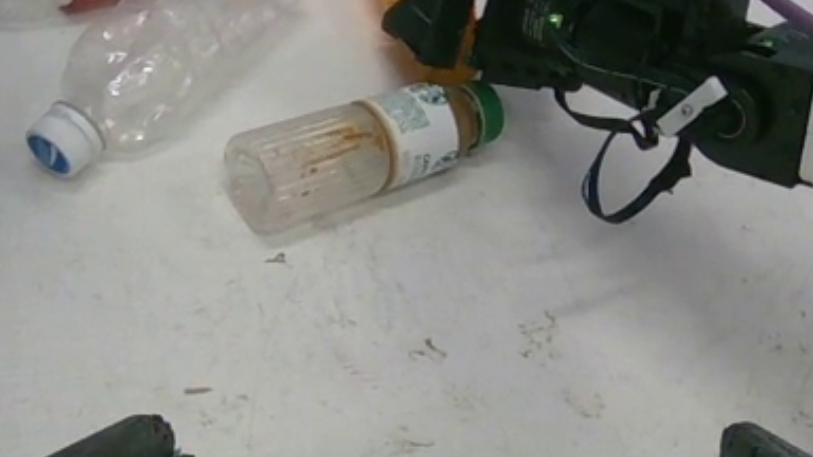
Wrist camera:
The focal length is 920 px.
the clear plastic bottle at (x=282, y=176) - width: 1.9 inches
